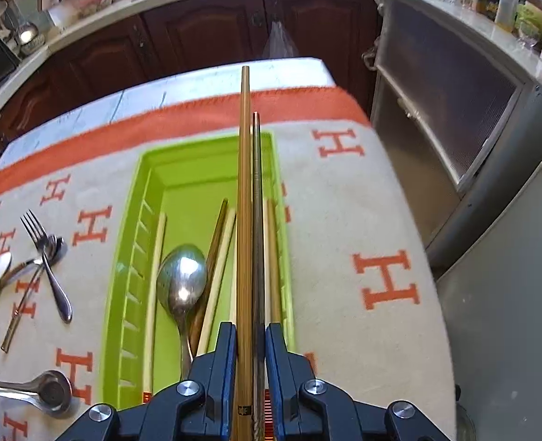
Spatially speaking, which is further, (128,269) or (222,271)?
(222,271)

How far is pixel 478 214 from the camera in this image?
1.668 feet

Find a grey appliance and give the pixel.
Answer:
(516, 363)

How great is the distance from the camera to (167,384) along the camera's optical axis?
6.50 inches

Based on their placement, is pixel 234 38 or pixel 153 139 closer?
pixel 153 139

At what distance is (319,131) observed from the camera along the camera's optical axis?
0.970 ft

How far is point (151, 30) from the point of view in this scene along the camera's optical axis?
69.9 cm

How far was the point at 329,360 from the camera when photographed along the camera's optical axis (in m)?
0.171

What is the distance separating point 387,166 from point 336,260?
12.3cm

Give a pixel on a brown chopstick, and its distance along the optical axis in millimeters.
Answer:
(245,204), 127 millimeters

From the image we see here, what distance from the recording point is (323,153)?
0.275 m

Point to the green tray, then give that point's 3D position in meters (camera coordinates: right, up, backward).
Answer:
[124,279], at (-0.101, -0.038, -0.177)

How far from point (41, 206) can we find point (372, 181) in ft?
1.271

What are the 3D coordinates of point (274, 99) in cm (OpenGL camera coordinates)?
(0.6, 15.2, -33.6)

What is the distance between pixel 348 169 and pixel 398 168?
71.8cm

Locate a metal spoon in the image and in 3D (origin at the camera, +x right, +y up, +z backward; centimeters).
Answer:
[182, 283], at (-6.2, -4.4, -19.2)

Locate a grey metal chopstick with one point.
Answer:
(257, 232)

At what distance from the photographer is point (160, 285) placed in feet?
0.642

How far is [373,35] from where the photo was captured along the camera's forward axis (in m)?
0.777

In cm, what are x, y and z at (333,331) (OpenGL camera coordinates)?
(4.4, -7.4, -18.2)

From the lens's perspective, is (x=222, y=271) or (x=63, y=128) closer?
(x=222, y=271)

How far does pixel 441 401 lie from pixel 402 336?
0.059 meters
